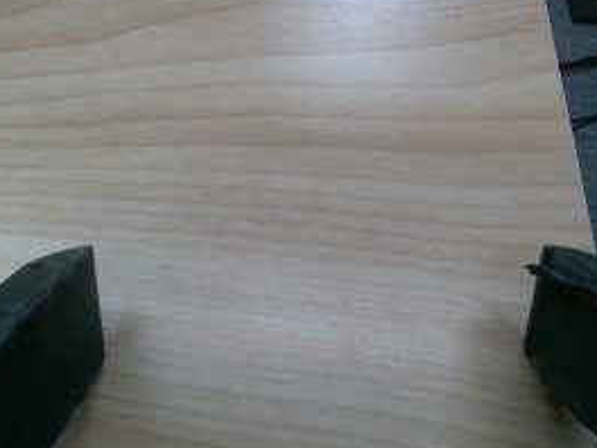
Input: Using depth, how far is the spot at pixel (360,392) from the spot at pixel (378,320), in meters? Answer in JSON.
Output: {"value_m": 0.016}
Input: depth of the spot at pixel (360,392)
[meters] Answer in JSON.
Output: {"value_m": 0.099}
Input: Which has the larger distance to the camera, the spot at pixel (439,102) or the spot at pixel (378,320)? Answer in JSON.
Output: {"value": "spot at pixel (439,102)"}
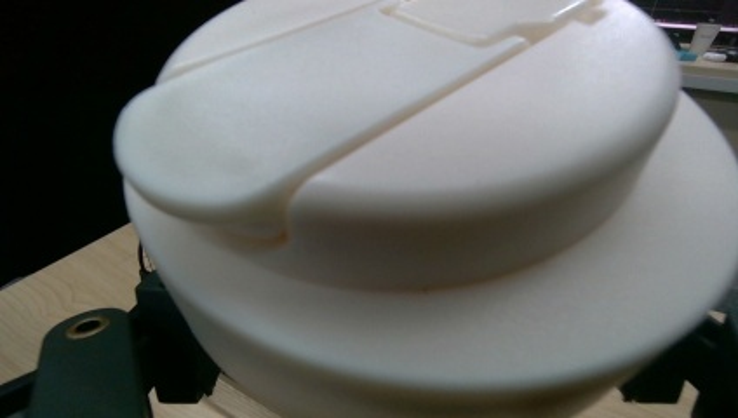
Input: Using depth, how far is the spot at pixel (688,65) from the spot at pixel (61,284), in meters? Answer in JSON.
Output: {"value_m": 1.673}
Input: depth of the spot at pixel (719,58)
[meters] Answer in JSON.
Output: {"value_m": 1.196}
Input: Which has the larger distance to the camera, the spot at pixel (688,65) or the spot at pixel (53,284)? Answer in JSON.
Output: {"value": "spot at pixel (688,65)"}
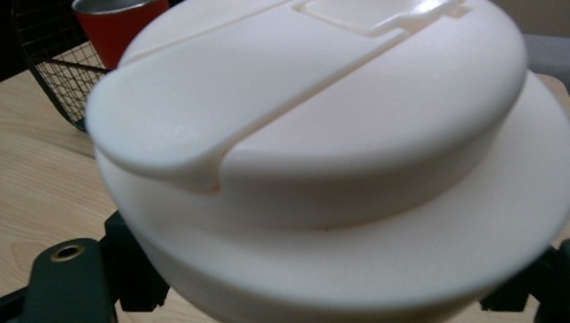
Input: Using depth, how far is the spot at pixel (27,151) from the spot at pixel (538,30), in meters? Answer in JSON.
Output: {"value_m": 1.792}
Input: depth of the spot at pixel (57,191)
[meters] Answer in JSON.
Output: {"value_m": 0.311}
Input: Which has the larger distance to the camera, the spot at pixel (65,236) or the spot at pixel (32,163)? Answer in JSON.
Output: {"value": "spot at pixel (32,163)"}
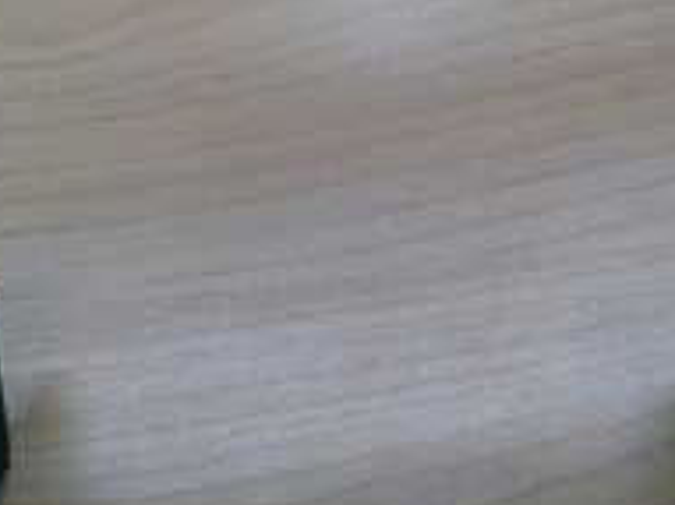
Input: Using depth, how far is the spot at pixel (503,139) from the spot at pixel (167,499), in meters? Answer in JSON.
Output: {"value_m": 0.073}
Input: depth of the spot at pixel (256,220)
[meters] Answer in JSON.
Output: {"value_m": 0.112}
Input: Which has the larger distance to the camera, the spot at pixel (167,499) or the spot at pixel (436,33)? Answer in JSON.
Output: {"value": "spot at pixel (436,33)"}
